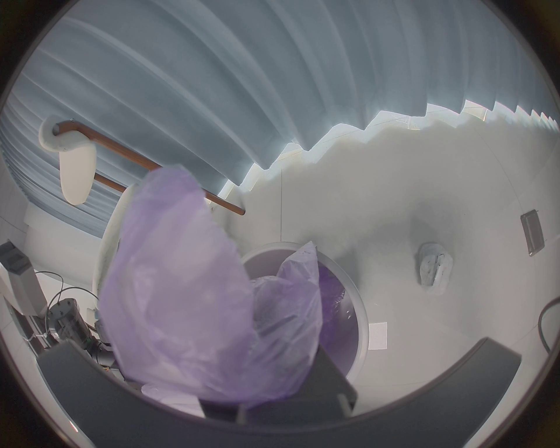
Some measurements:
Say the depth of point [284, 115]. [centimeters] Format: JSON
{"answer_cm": 41.4}
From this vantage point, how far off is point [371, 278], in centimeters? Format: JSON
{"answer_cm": 32.0}
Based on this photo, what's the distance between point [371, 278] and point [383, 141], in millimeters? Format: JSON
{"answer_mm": 444}
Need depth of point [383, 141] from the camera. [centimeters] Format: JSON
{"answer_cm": 41.6}
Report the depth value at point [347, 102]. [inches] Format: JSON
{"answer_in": 15.1}
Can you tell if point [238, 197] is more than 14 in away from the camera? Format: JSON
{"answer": true}
